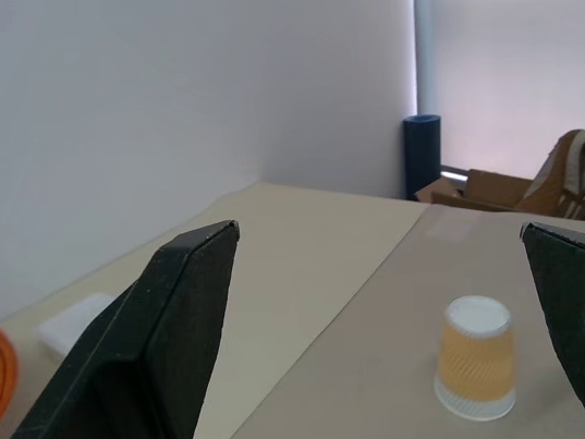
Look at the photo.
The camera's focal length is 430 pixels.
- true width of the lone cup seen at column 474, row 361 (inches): 2.5
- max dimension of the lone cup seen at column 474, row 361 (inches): 4.0
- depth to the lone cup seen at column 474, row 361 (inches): 13.9
